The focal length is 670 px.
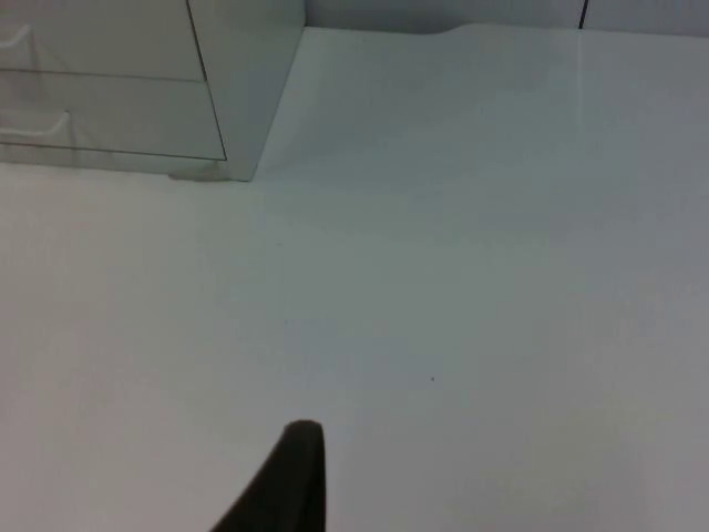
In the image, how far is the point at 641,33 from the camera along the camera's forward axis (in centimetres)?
69.5

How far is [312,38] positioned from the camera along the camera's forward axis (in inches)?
27.95

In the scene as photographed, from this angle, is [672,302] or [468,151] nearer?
[672,302]

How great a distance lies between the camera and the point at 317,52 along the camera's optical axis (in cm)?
69.3

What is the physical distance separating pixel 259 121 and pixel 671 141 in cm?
35.4

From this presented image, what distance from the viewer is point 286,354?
1.497 ft

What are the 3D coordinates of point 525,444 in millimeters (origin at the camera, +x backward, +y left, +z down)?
(-410, -104, 96)

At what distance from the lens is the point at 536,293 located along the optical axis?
0.483 metres

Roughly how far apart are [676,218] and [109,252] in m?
0.438

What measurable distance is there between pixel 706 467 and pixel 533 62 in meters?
0.425

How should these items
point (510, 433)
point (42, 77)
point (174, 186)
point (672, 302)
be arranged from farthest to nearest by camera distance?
point (174, 186) > point (42, 77) > point (672, 302) > point (510, 433)

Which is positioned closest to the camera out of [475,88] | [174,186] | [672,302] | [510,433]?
[510,433]

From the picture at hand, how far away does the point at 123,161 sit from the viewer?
56.9 cm

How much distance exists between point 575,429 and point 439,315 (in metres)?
0.116

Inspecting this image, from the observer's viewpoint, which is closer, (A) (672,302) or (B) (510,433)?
(B) (510,433)

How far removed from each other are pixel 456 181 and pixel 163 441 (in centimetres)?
30.9

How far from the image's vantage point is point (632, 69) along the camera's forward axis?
656 millimetres

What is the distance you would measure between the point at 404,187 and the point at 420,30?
0.255 m

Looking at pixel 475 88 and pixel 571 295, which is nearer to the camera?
pixel 571 295

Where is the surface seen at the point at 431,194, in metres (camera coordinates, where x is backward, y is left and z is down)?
(-0.553, -0.064, -0.075)

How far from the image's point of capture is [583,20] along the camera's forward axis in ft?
2.274

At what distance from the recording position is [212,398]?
1.430 ft

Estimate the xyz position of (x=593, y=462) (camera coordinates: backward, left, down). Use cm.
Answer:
(-40.1, -14.1, 10.5)
